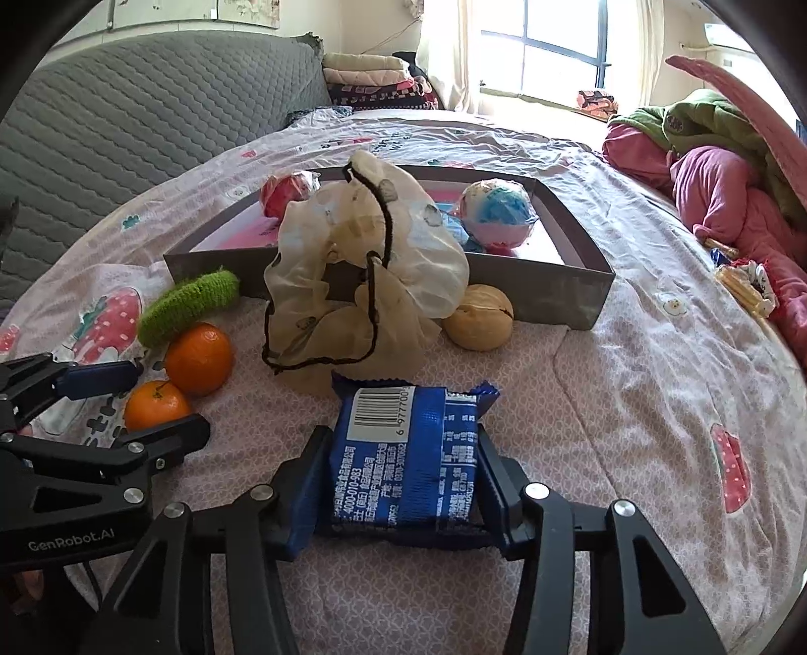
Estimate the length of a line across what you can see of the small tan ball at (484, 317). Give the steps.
Physical span ≈ 3.3 cm
Opposite edges: (463, 347), (503, 292)
Span in pixels = √((503 − 463)² + (347 − 292)²) = 68 px
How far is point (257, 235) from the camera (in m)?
0.25
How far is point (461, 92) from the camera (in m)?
1.78
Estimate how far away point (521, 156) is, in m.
0.50
